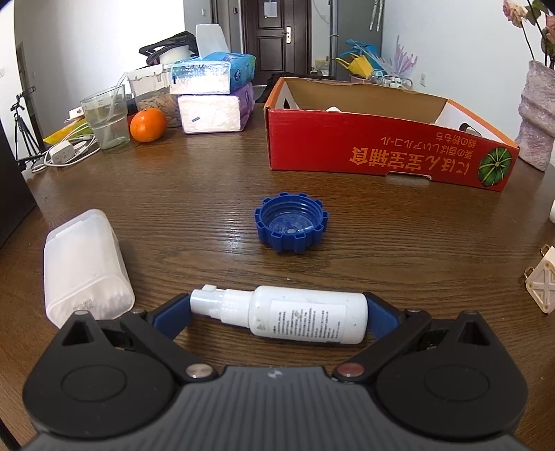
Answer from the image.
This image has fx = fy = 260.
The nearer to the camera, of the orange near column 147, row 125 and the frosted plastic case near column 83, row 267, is the frosted plastic case.
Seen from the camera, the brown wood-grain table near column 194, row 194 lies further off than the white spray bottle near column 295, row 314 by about 14 centimeters.
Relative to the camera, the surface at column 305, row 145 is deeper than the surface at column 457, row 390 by 21 centimeters.
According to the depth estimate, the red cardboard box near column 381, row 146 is 25 centimeters from the camera.
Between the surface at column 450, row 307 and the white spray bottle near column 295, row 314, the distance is 12 centimeters.
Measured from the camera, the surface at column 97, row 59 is 196 centimeters away.
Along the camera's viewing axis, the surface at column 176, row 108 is 40 centimeters out.
